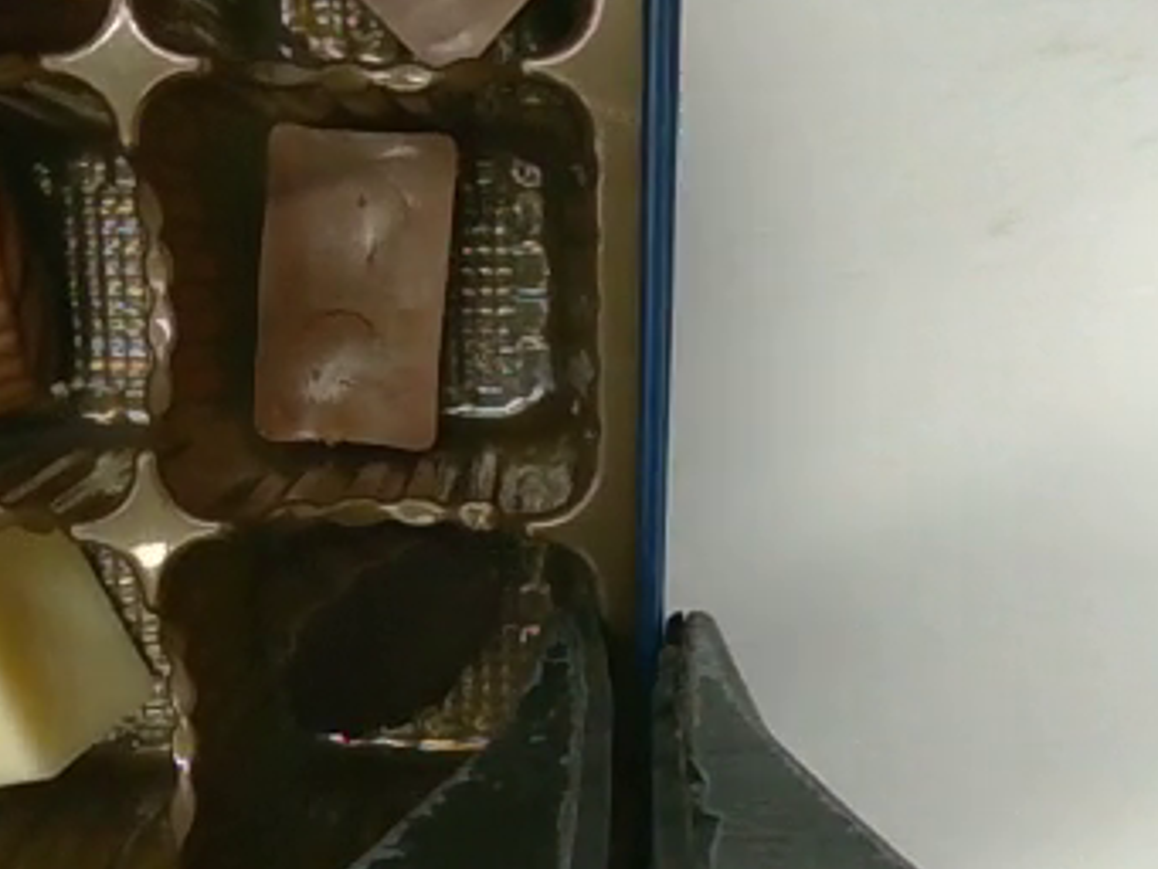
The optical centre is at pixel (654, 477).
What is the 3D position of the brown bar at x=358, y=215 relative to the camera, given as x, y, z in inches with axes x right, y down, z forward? (-1.4, -1.2, 6.9)
